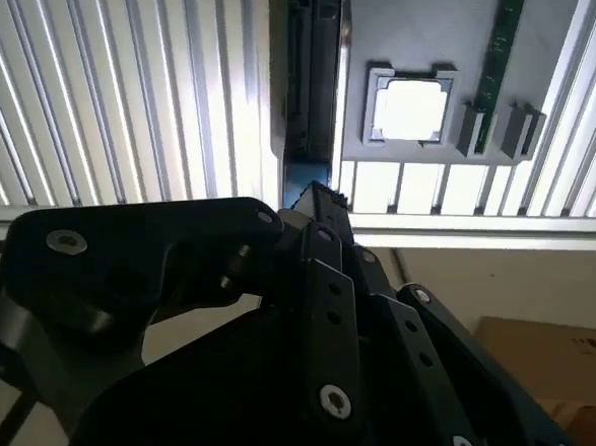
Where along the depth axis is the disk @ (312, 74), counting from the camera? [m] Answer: That's 0.150 m.
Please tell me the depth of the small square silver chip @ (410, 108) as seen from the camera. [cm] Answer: Roughly 28.8 cm.
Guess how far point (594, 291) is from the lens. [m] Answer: It's roughly 1.302 m from the lens.
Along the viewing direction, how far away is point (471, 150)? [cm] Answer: I'd estimate 29.4 cm.
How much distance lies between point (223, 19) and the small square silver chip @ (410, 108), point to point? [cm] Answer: Best guess: 14.6 cm.
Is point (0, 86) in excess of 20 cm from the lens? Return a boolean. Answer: True
